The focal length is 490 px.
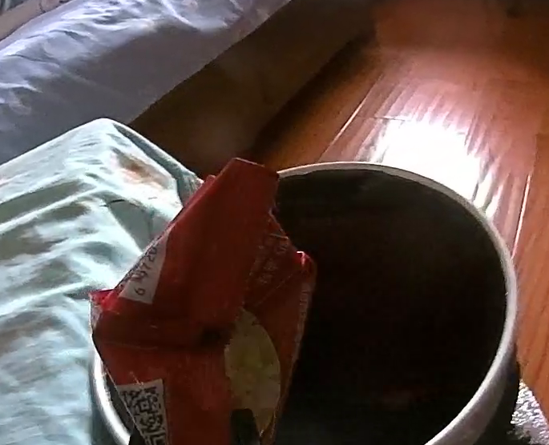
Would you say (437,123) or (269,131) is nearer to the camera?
(437,123)

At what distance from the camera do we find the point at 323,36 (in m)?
1.439

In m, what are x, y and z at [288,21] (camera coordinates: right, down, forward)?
(0.053, -0.546, 1.267)

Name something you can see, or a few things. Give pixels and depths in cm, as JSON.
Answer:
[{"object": "white bin", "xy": [491, 386], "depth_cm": 15.4}, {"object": "red wrapper", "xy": [203, 322], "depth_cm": 9.9}]

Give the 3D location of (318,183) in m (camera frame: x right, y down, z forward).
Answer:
(0.026, -0.023, 0.291)

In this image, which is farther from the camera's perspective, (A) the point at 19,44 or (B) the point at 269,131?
(B) the point at 269,131

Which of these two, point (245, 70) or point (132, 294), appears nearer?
point (132, 294)

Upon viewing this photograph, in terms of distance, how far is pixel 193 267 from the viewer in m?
0.097

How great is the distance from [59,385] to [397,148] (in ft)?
3.472

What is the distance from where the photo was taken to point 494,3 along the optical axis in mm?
1835

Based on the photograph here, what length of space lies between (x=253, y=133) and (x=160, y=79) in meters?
0.372

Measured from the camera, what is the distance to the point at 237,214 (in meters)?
0.099

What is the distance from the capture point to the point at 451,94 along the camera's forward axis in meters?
1.299

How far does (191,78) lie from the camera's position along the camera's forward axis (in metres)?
0.994

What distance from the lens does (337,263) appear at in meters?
0.299

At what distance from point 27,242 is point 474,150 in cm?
101.3

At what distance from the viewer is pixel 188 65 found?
957 mm

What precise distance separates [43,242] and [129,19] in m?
0.706
